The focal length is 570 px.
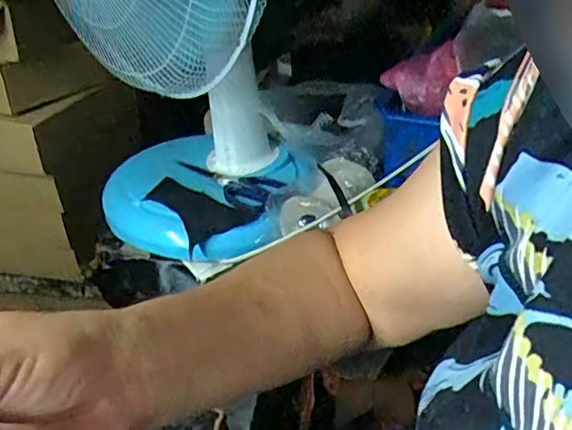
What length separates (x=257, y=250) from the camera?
0.685 m

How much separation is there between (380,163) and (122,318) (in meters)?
0.520

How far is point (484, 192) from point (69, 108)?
75.5cm

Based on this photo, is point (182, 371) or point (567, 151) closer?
point (567, 151)

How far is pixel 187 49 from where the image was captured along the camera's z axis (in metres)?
0.542

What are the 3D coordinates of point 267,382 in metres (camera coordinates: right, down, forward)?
(-0.011, 0.096, 0.327)

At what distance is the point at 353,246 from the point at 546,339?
16.6 cm

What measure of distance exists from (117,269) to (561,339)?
24.64 inches

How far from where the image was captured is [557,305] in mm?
212

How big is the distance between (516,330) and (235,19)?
0.411 meters

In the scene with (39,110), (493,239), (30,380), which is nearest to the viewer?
(30,380)

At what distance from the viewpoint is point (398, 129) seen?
26.97 inches

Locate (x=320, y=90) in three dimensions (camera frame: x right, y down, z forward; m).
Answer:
(0.050, -0.179, 0.831)

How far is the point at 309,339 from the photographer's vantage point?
0.340 metres

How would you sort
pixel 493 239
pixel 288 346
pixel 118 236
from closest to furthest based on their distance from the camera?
pixel 493 239, pixel 288 346, pixel 118 236

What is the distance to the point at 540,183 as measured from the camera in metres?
0.236

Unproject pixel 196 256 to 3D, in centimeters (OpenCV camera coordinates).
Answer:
(-10.6, 4.9, 68.2)

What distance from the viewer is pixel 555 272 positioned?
21.3 cm

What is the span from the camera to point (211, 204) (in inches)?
28.20

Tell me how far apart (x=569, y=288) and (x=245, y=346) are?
162 millimetres

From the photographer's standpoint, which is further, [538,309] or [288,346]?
[288,346]

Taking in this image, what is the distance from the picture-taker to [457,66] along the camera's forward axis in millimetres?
675

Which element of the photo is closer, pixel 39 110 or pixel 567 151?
pixel 567 151
